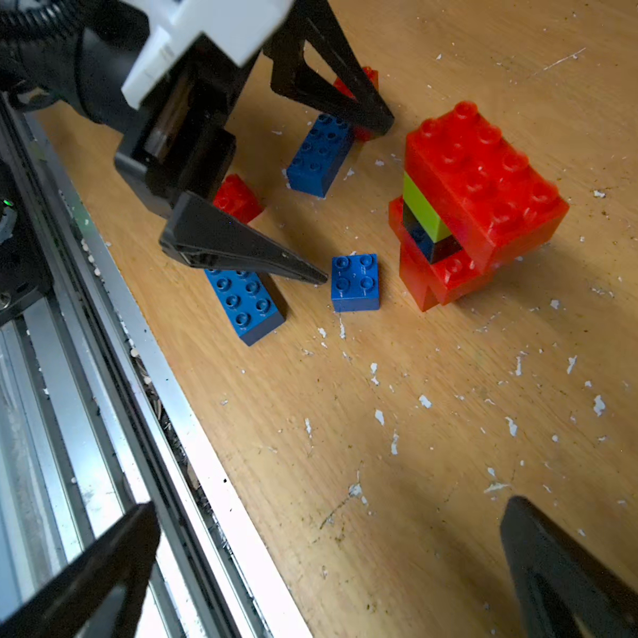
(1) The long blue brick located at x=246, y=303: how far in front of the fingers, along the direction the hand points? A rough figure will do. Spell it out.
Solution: Sixteen centimetres.
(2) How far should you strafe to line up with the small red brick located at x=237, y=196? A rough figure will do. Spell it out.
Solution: Seven centimetres left.
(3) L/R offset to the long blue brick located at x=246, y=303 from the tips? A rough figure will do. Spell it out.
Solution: Five centimetres left.
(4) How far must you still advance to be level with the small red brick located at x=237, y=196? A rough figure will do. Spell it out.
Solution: Twenty-three centimetres.
